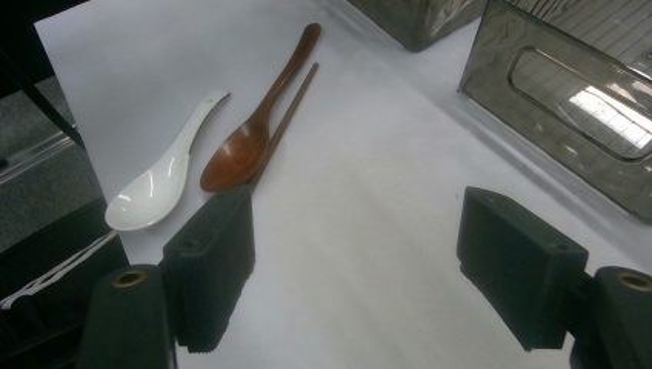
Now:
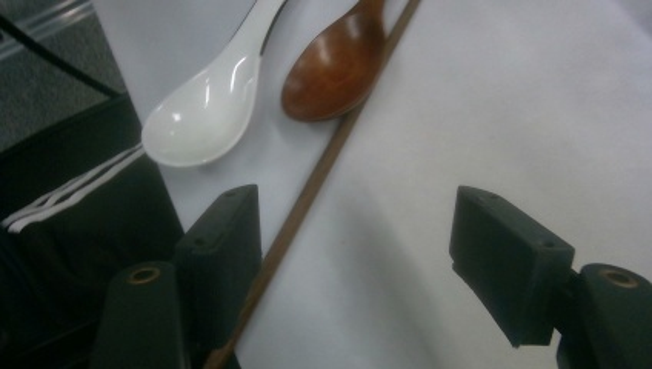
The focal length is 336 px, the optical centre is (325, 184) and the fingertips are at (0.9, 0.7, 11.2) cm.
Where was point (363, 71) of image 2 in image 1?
[258, 156]
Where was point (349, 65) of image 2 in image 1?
[250, 153]
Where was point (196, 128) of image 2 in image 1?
[143, 204]
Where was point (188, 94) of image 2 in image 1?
[138, 184]
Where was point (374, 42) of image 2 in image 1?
[263, 138]
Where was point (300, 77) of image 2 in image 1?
[215, 165]
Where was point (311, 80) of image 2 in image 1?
[223, 166]
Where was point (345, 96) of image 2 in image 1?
[243, 173]
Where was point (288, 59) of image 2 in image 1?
[207, 155]
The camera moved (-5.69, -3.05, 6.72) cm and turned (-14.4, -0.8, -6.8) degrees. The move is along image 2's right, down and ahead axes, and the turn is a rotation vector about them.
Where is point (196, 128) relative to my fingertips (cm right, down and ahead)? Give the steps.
Match in image 1: (143, 204)
Lens distortion: small
Corrected for the turn = (143, 204) rotated by (14.4, 0.8, 6.8) degrees = (149, 97)
Disparity in x = 149 - 196 = -47 px
Pixels from centre = 149 - 325 = -176 px
Depth = (focal length * move right - pixels from centre * move ahead) / disparity = (336 * (-5.69) - (-176) * 6.72) / (-47) = (-1911.84 - (-1182.72)) / (-47) = -729.12 / (-47) = 15.5 cm
Right of the camera = (x - centre x) * depth / focal length = (196 - 325) * 15.5 / 336 = -6.0 cm
Down from the camera = (y - centre y) * depth / focal length = (128 - 184) * 15.5 / 336 = -2.6 cm
From the fingertips = (right, down, depth) - fingertips = (-6.0, -2.6, 15.5) - (0.9, 0.7, 11.2) = (-6.9, -3.3, 4.3) cm
Would closing now pinch that exact spot? no
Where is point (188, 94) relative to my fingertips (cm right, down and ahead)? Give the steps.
Match in image 1: (138, 184)
Lens distortion: small
Corrected for the turn = (138, 184) rotated by (14.4, 0.8, 6.8) degrees = (143, 75)
Disparity in x = 143 - 188 = -45 px
Pixels from centre = 143 - 325 = -182 px
Depth = (focal length * move right - pixels from centre * move ahead) / disparity = (336 * (-5.69) - (-182) * 6.72) / (-45) = (-1911.84 - (-1223.04)) / (-45) = -688.8 / (-45) = 15.3 cm
Right of the camera = (x - centre x) * depth / focal length = (188 - 325) * 15.3 / 336 = -6.2 cm
Down from the camera = (y - centre y) * depth / focal length = (94 - 184) * 15.3 / 336 = -4.1 cm
From the fingertips = (right, down, depth) - fingertips = (-6.2, -4.1, 15.3) - (0.9, 0.7, 11.2) = (-7.1, -4.8, 4.1) cm
Would closing now pinch that exact spot? no
